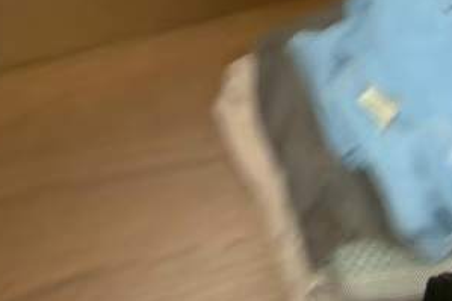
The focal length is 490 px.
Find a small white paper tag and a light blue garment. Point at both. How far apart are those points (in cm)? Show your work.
Small white paper tag: pixel (380, 106), depth ≈ 37.5 cm
Light blue garment: pixel (446, 41), depth ≈ 37.6 cm
Difference in the image plane ≈ 7.2 cm
Depth difference = 37.6 - 37.5 = 0.1 cm
Total distance = √(difference in the image plane² + depth difference²) = √(7.2² + 0.1²) = 7.2 cm
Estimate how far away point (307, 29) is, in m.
0.447
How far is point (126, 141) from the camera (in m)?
0.543
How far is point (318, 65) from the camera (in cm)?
41.0
